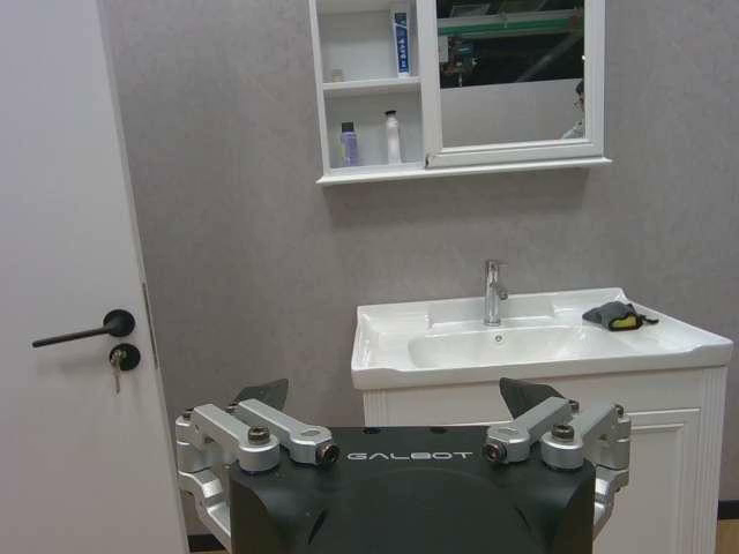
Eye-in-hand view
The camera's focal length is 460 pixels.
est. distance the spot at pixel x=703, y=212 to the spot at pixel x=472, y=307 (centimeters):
74
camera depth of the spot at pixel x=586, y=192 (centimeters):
134
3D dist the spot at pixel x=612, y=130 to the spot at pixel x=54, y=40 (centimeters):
134
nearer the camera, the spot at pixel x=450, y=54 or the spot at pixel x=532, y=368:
spot at pixel x=532, y=368
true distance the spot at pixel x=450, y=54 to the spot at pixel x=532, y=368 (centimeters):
83
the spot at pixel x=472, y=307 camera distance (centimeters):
137
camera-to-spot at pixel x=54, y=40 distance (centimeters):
75
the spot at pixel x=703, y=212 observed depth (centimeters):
134
